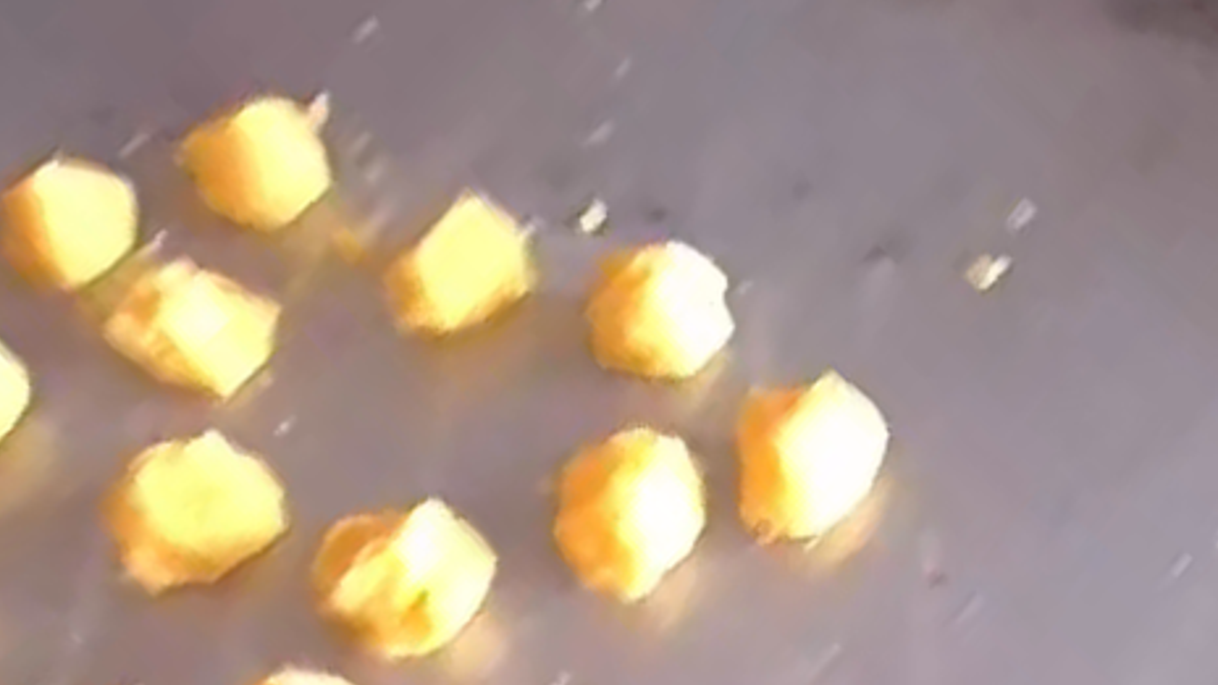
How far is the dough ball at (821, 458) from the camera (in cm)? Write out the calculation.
Endpoints: (821, 375), (821, 541)
True size: about 3.9 cm
Size in pixels = 541 - 375 = 166 px
Focal length: about 1880 px
Depth = focal length * true size / size in pixels = 1880 * 3.9 / 166 = 44.2 cm
